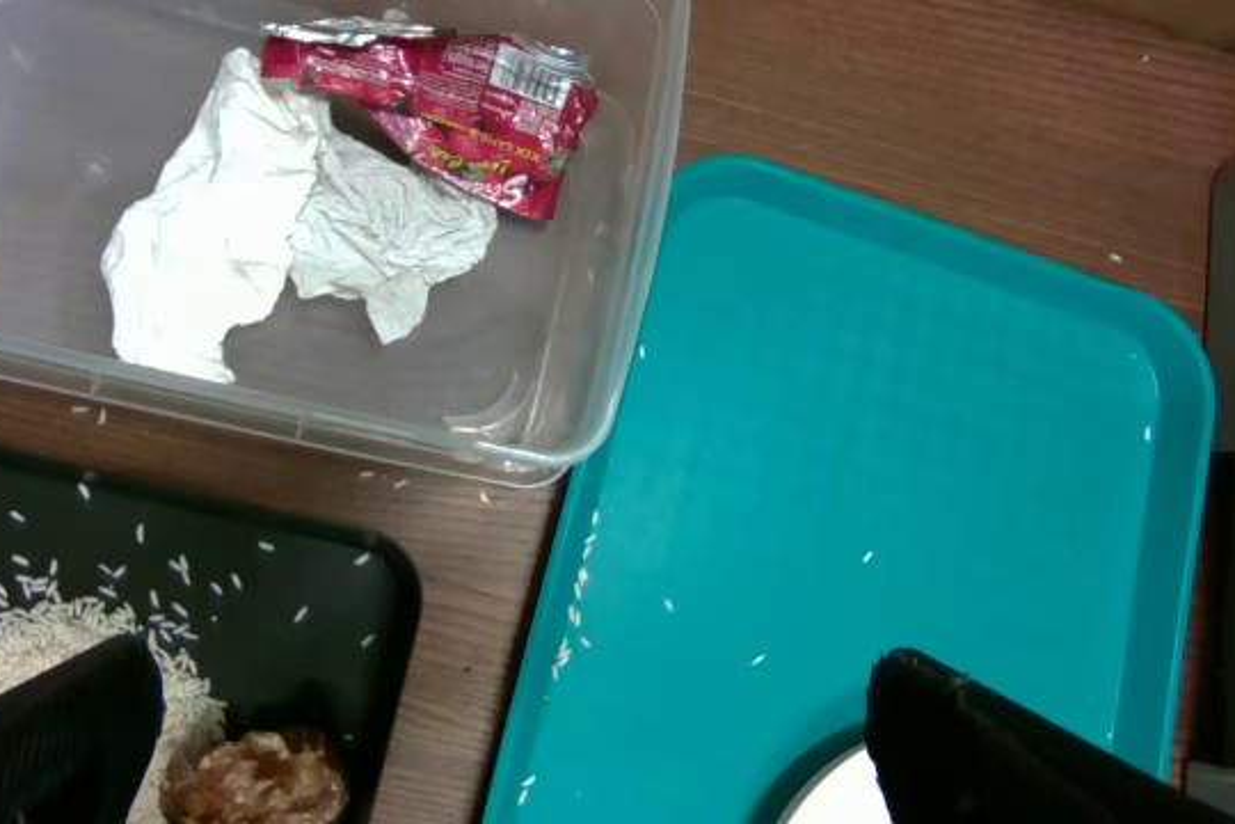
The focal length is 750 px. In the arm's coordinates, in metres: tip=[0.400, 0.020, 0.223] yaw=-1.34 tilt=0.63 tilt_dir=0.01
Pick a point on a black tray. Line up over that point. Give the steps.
Black tray: at (312, 619)
Spot straight below the gripper: (429, 574)
Gap right in the picture ~ -0.048 m
Gap up in the picture ~ -0.018 m
Picture right, in the arm's axes = (cos(yaw), sin(yaw)) = (cos(-1.34), sin(-1.34)) = (0.229, -0.973)
Picture up, in the arm's axes = (-sin(yaw), cos(yaw)) = (0.973, 0.229)
Move = gap right * picture right + gap up * picture up = -0.048 * (0.229, -0.973) + (-0.018) * (0.973, 0.229) = (-0.029, 0.043) m
Goal = tip + move = (0.400, 0.020) + (-0.029, 0.043) = (0.371, 0.063) m
Length of the move = sqrt((-0.029)**2 + 0.043**2) = 0.052 m
Lined up to begin with (within 0.02 m)? 0.052 >= 0.02, so no
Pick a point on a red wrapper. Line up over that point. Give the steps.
Red wrapper: at (449, 94)
Spot straight below the gripper: (429, 574)
Gap right in the picture ~ 0.002 m
Gap up in the picture ~ 0.199 m
Picture right, in the arm's axes = (cos(yaw), sin(yaw)) = (cos(-1.34), sin(-1.34)) = (0.229, -0.973)
Picture up, in the arm's axes = (-sin(yaw), cos(yaw)) = (0.973, 0.229)
Move = gap right * picture right + gap up * picture up = 0.002 * (0.229, -0.973) + 0.199 * (0.973, 0.229) = (0.194, 0.044) m
Goal = tip + move = (0.400, 0.020) + (0.194, 0.044) = (0.594, 0.064) m
Length of the move = sqrt(0.194**2 + 0.044**2) = 0.199 m
Lined up to begin with (within 0.02 m)? 0.199 >= 0.02, so no
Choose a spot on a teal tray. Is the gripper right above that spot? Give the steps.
Teal tray: at (881, 413)
Spot straight below the gripper: (429, 574)
Gap right in the picture ~ 0.213 m
Gap up in the picture ~ 0.075 m
Picture right, in the arm's axes = (cos(yaw), sin(yaw)) = (cos(-1.34), sin(-1.34)) = (0.229, -0.973)
Picture up, in the arm's axes = (-sin(yaw), cos(yaw)) = (0.973, 0.229)
Move = gap right * picture right + gap up * picture up = 0.213 * (0.229, -0.973) + 0.075 * (0.973, 0.229) = (0.122, -0.190) m
Goal = tip + move = (0.400, 0.020) + (0.122, -0.190) = (0.522, -0.170) m
Length of the move = sqrt(0.122**2 + (-0.190)**2) = 0.226 m
Lined up (within 0.02 m)? 0.226 >= 0.02, so no
